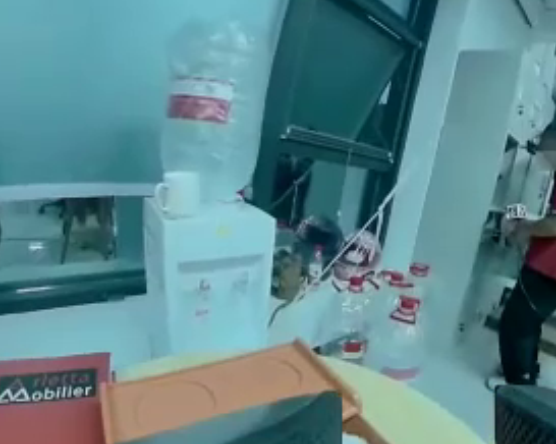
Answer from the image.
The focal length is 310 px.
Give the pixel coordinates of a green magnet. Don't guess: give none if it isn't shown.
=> none
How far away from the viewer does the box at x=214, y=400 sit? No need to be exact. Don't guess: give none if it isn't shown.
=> 0.3 m
